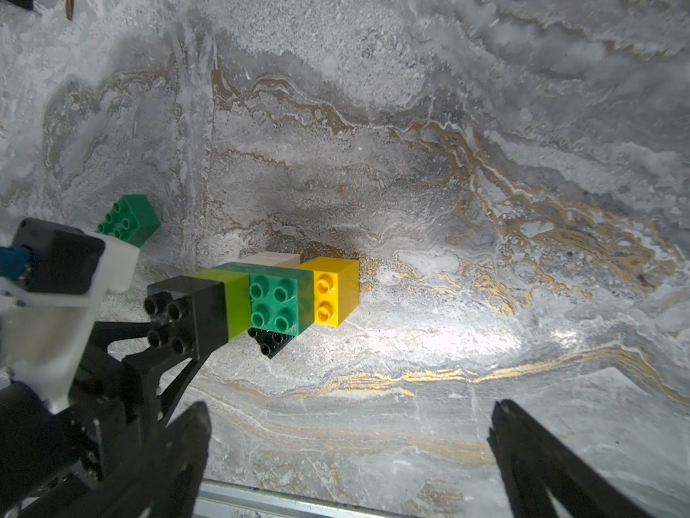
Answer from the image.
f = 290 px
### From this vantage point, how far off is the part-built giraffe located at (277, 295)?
16.4 cm.

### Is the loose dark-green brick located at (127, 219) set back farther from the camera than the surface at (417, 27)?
Yes.

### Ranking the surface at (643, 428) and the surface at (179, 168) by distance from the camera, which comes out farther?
The surface at (179, 168).

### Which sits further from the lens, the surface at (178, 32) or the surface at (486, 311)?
The surface at (178, 32).

